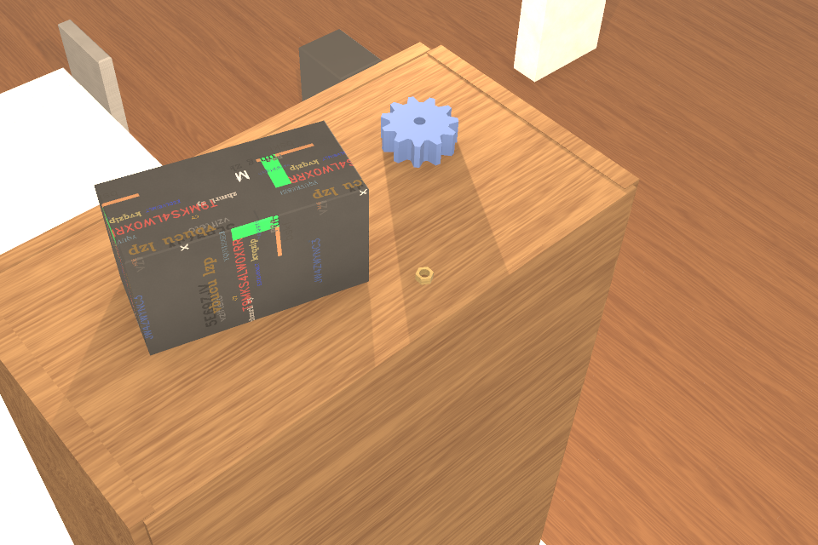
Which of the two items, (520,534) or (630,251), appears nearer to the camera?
(520,534)

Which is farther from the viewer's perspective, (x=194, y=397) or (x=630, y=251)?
(x=630, y=251)

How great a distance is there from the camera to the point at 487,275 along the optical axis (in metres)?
0.601

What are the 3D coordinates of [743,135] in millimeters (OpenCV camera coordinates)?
(1016, -415, 3012)

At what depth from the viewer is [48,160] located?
4.988 ft

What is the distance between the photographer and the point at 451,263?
1.989 feet

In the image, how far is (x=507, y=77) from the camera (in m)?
3.170

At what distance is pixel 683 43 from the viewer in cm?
332.0

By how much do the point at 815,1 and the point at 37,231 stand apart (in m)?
3.015

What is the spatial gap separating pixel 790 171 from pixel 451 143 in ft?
8.221

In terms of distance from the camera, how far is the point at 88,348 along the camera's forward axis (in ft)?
1.823

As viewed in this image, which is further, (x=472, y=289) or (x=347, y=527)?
(x=347, y=527)

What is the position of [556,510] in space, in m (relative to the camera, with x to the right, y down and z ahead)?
(0.321, 0.518, 2.156)

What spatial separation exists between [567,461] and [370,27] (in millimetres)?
1733

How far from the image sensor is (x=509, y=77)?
3174 millimetres

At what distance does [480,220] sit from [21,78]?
282.8 cm

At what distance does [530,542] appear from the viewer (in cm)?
101.3
